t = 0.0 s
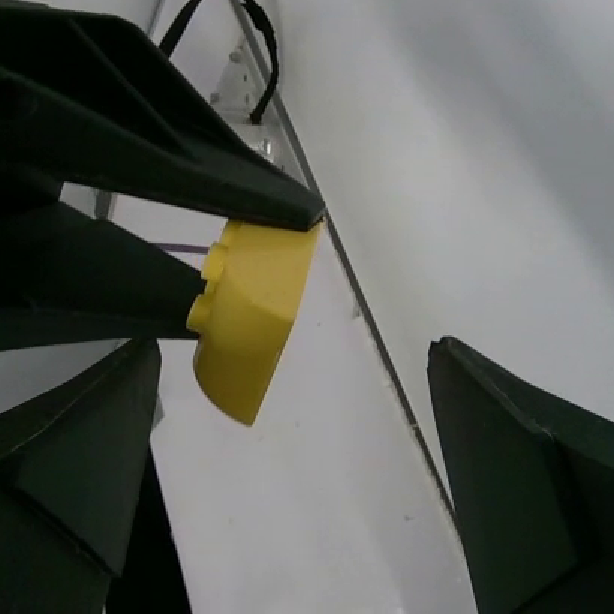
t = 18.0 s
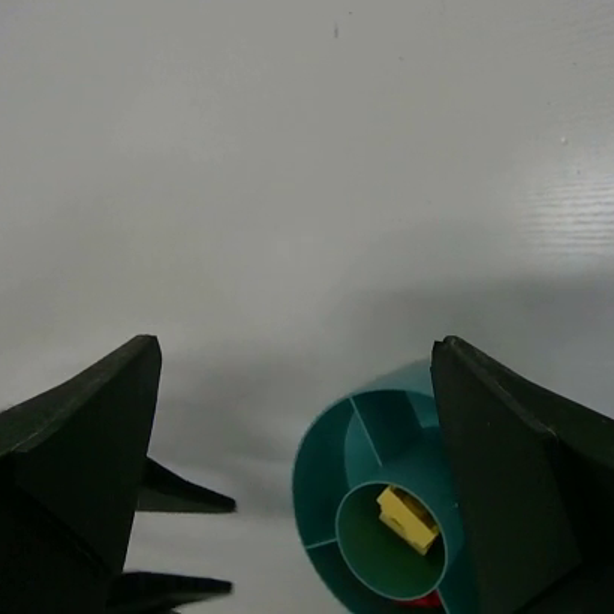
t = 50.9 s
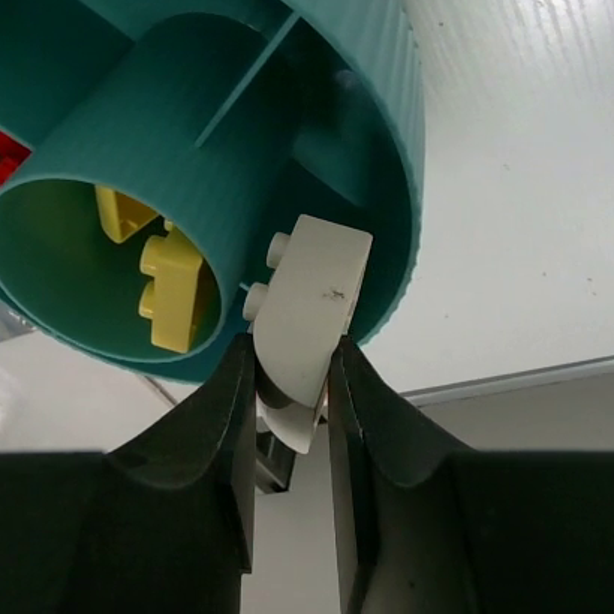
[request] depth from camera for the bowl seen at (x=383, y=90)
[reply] 12.5 centimetres
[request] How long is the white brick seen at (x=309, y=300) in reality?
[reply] 4.9 centimetres
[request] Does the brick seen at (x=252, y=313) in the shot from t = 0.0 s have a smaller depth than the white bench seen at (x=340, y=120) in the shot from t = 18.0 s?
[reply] yes
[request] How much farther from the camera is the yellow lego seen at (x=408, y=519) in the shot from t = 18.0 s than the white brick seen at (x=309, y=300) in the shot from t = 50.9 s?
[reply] 15.7 centimetres
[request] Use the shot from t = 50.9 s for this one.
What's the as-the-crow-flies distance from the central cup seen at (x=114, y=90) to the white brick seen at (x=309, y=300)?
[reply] 7.5 centimetres
